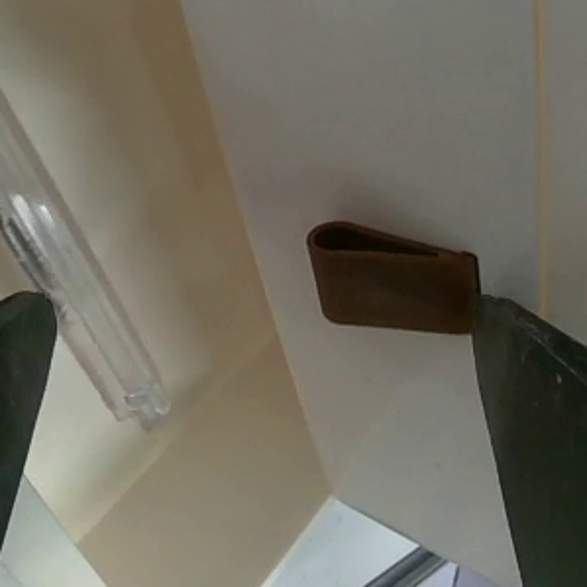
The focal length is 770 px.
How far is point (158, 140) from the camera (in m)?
0.24
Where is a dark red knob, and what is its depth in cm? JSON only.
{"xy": [393, 277], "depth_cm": 15.5}
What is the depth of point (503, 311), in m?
0.13
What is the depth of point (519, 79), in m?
0.12
